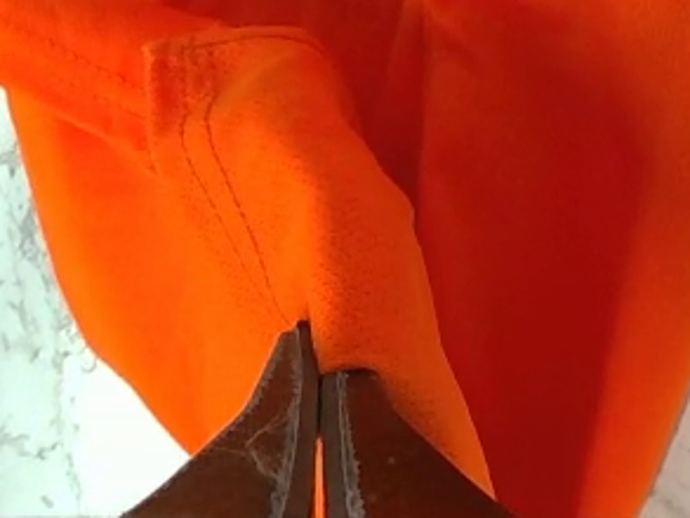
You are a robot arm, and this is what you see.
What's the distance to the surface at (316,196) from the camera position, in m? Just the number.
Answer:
0.150
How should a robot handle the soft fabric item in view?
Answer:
Pinch it firmly by an edge or fold and move it slowly so it doesn't slip or snag.
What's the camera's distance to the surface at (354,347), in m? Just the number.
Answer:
0.131
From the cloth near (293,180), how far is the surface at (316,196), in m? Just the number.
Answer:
0.008
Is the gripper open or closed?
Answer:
Closed, or nearly so
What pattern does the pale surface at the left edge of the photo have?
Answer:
It has a marble-like pattern of grey-green veins and patches on white.
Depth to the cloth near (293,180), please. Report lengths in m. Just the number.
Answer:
0.157
